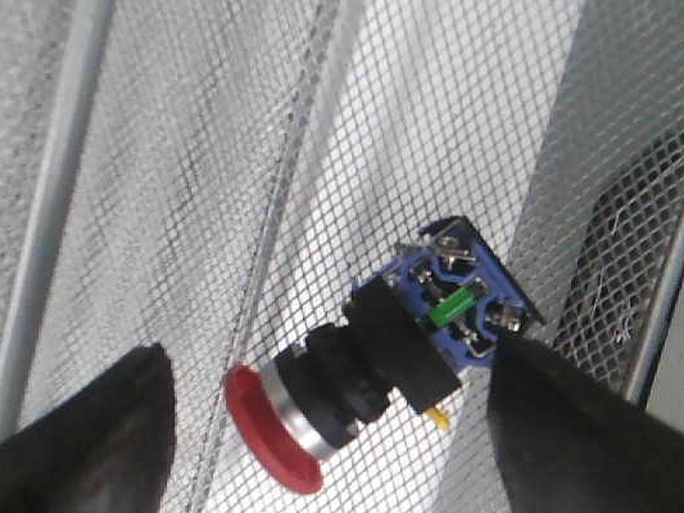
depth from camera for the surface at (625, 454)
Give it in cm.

It's 7.5 centimetres away.

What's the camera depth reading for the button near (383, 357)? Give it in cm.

The button near (383, 357) sits about 18.3 centimetres away.

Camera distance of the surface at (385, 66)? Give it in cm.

The depth is 26.2 centimetres.

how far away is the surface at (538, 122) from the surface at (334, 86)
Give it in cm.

Roughly 8.5 centimetres in a straight line.

